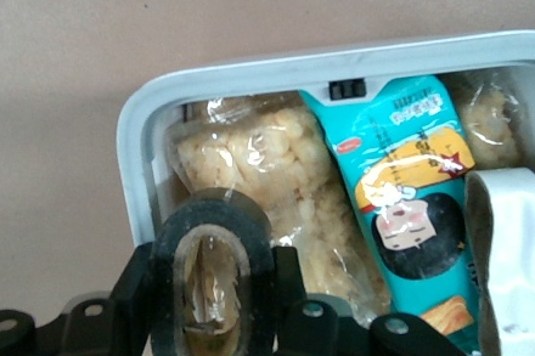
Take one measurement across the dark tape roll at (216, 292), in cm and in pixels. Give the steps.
True size ~ 3.5 cm
Opposite edges: (155, 292), (274, 292)
Size in pixels = 274 - 155 = 119 px
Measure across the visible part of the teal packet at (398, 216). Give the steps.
True size ~ 3.9 cm
Opposite edges: (363, 232), (463, 189)
Size in pixels = sqrt((463 - 363)**2 + (232 - 189)**2) = 109 px
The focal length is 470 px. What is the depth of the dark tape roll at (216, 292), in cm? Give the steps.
Distance = focal length * true size / size in pixels = 470 * 3.5 / 119 = 13.8 cm
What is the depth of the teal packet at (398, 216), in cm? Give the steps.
Distance = focal length * true size / size in pixels = 470 * 3.9 / 109 = 16.8 cm
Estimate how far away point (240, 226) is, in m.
0.14
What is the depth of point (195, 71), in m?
0.15
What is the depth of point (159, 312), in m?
0.14
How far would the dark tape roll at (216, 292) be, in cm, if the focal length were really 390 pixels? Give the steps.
Distance = focal length * true size / size in pixels = 390 * 3.5 / 119 = 11.5 cm
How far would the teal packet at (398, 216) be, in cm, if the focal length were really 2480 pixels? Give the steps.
Distance = focal length * true size / size in pixels = 2480 * 3.9 / 109 = 88.7 cm
